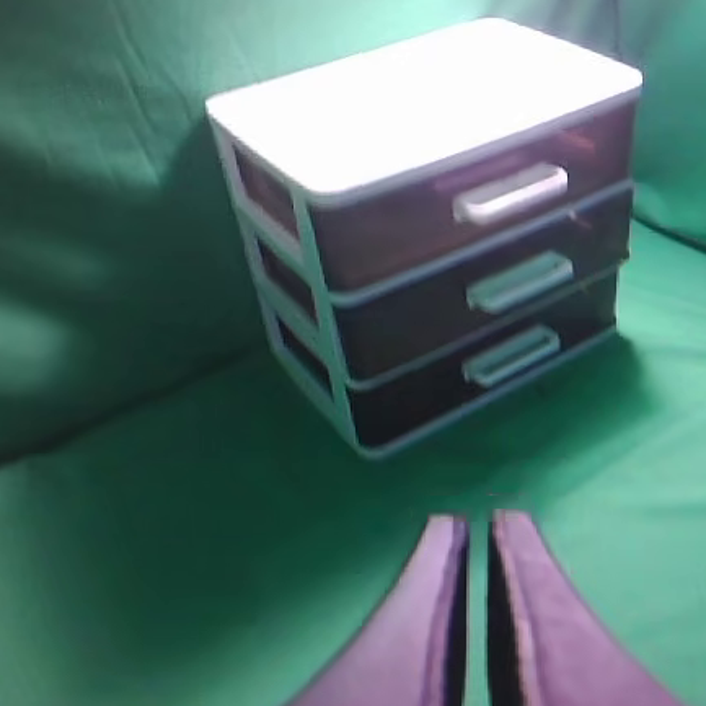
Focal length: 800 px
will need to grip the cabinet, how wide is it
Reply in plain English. Roughly 40.0cm.
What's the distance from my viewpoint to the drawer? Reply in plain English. I'd say 66.7cm.
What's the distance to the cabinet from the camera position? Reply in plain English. Roughly 67.0cm.
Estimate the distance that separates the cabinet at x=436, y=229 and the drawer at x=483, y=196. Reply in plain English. About 4.8cm, straight-line.
